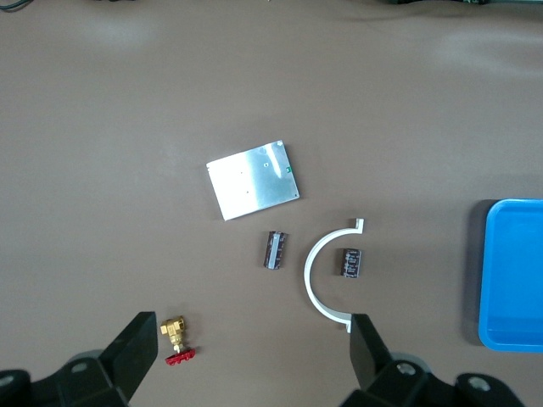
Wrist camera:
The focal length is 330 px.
[request] distance left right from fingers to the silver metal plate at 253,180? Tell me briefly.
[reply] Should be 2.5 cm left.
[request] What's the distance to the silver metal plate at 253,180 from the camera position? Tell me briefly.
[reply] Depth: 54.0 cm.
[request] Along the direction of approach, how far does the white curved bracket at 340,317 lie ahead of the tips? Tell me briefly.
[reply] 39.2 cm.
[request] Estimate the left/right move needed to align the gripper with the white curved bracket at 340,317. Tell me briefly.
[reply] Approximately 12.5 cm right.
[request] Up-down offset from the TCP line to the silver metal plate at 253,180, per the wrist camera? Answer in a sentence.
[reply] The silver metal plate at 253,180 is 7.3 cm up.
